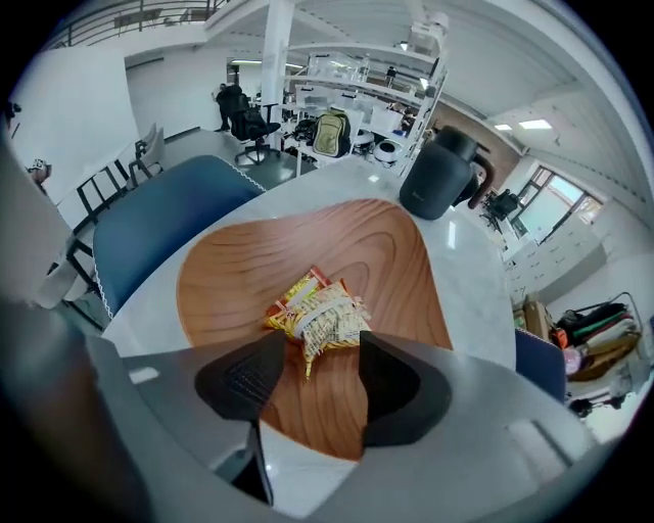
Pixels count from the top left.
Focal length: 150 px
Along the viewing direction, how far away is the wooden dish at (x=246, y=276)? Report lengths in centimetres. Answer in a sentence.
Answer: The wooden dish at (x=246, y=276) appears at a camera distance of 19.1 cm.
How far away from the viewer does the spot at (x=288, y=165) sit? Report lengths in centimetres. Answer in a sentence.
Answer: From where the picture was taken, the spot at (x=288, y=165) is about 200.9 cm away.
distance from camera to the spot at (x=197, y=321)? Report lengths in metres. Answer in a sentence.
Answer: Seen from the camera, the spot at (x=197, y=321) lies at a depth of 0.148 m.
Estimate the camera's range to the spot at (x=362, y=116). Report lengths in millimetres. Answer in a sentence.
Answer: The range from the camera to the spot at (x=362, y=116) is 1112 mm.
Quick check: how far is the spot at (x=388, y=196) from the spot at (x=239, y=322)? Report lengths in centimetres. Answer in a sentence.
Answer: The distance of the spot at (x=388, y=196) from the spot at (x=239, y=322) is about 42.9 cm.
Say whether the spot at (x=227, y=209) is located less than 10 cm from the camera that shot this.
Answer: no
